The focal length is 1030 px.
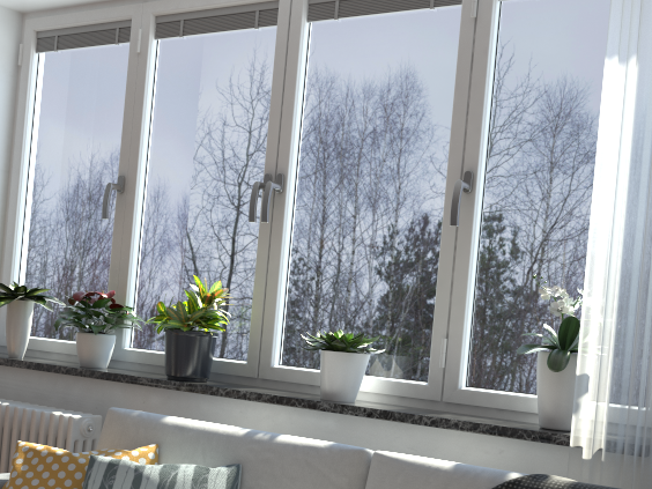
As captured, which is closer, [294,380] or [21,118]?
[294,380]

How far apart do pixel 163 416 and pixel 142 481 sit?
0.44 meters

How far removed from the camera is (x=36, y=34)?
466cm

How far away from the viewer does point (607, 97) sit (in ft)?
9.18

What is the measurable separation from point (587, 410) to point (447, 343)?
0.68m

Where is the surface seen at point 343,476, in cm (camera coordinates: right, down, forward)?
(5, 64, 279)

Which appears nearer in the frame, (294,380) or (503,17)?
(503,17)

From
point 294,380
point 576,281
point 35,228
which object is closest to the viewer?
point 576,281

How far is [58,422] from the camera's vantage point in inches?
145

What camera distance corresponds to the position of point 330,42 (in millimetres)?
3751

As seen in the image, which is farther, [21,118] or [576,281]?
[21,118]

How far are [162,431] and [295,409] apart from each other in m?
0.44

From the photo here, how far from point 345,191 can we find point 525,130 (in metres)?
0.69

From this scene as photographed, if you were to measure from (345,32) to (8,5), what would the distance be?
67.5 inches

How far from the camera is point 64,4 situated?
4.50 m

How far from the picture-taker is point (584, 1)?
10.5 feet

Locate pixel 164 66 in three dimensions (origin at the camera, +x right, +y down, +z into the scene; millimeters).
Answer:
(-646, -709, 4212)

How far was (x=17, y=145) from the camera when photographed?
4.62m

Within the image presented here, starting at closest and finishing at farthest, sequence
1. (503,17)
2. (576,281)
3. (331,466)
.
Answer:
(331,466) → (576,281) → (503,17)

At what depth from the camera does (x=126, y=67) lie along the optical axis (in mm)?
4337

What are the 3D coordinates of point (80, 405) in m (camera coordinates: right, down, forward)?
(-0.94, 0.62, 3.91)

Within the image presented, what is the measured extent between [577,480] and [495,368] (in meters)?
0.59

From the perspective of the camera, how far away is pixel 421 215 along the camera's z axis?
3449 millimetres
